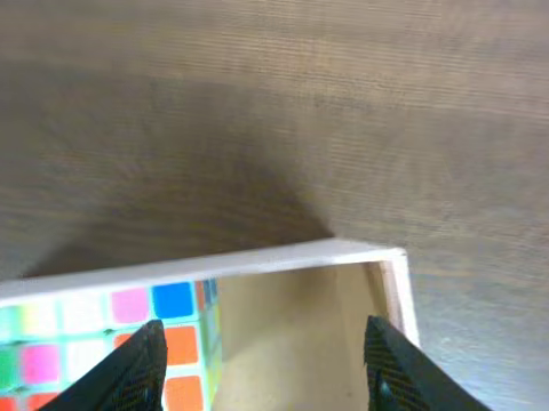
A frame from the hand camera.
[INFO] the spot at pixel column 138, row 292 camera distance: 14.9 centimeters
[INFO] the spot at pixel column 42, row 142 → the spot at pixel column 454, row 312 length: 25.3 centimeters
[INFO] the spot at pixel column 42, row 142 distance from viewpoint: 20.9 centimeters
